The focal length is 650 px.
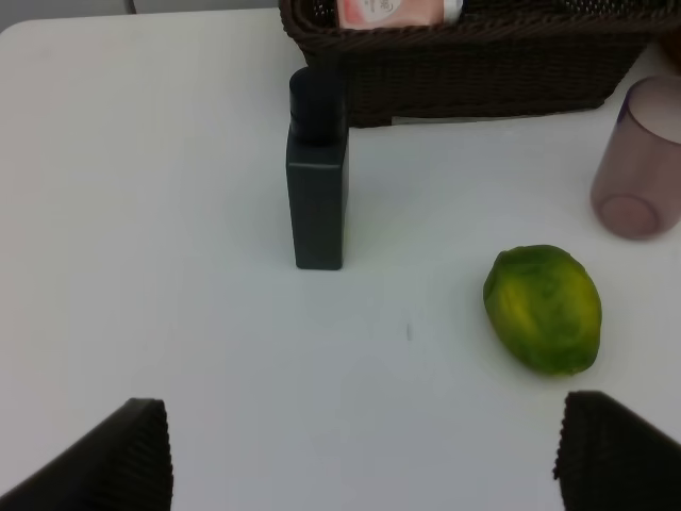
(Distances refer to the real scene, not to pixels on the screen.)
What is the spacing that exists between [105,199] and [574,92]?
38.0cm

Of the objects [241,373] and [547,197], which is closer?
[241,373]

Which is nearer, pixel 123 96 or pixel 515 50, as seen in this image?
pixel 515 50

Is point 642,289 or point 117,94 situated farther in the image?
point 117,94

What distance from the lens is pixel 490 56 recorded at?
1.591 ft

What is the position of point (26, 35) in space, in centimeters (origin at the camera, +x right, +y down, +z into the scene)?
(-30.8, -21.3, 64.5)

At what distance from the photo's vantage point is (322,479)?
0.36 metres

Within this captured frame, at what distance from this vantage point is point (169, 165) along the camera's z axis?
0.53m

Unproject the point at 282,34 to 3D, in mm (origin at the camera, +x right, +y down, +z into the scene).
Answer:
(-55, -212, 638)

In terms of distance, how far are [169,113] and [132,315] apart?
20.9 cm

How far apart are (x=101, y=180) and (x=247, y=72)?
0.17m

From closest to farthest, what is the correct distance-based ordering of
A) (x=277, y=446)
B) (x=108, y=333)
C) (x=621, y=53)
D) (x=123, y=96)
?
(x=277, y=446)
(x=108, y=333)
(x=621, y=53)
(x=123, y=96)

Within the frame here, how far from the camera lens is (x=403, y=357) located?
0.41 metres

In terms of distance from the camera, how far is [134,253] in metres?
0.47

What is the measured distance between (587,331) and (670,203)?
4.85 inches

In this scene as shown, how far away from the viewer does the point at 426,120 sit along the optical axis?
55.3 centimetres

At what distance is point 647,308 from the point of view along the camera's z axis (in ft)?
1.42

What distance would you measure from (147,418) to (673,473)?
76mm

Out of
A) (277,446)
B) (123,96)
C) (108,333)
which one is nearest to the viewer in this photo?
(277,446)

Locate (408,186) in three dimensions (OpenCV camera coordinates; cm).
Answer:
(5.5, -5.0, 50.9)

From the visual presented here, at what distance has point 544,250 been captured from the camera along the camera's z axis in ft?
1.33

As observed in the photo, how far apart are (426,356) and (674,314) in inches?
6.59

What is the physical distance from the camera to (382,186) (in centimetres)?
50.9
